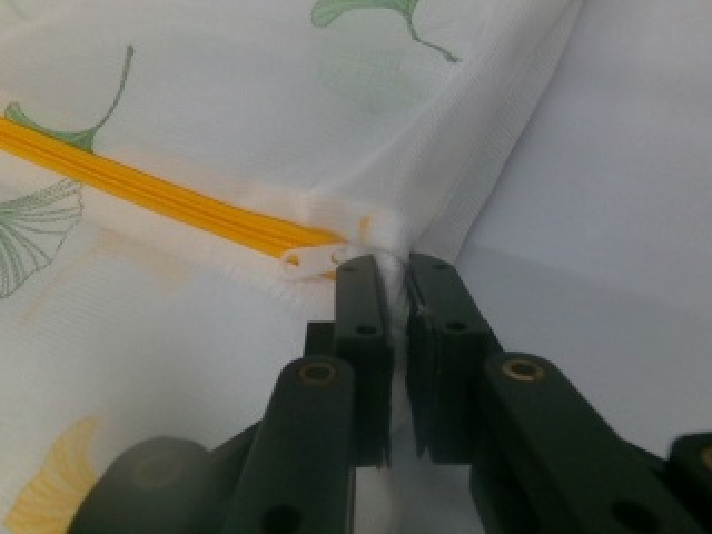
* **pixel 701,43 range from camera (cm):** 15.1
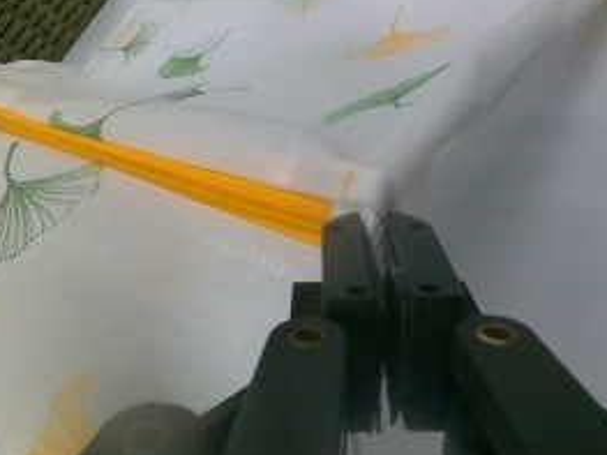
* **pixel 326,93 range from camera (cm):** 28.3
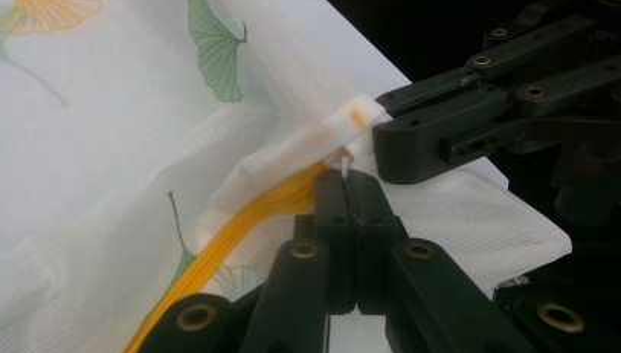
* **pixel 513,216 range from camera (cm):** 13.0
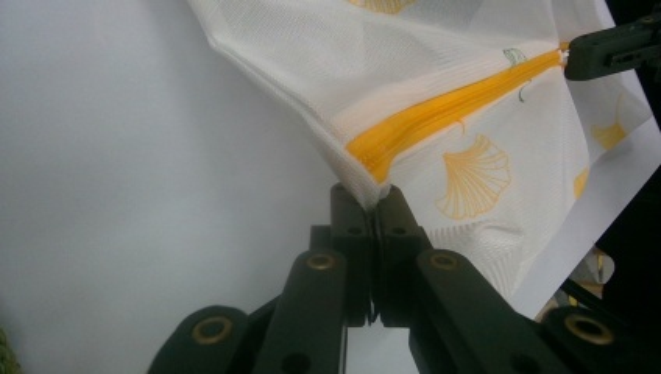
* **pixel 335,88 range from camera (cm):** 16.3
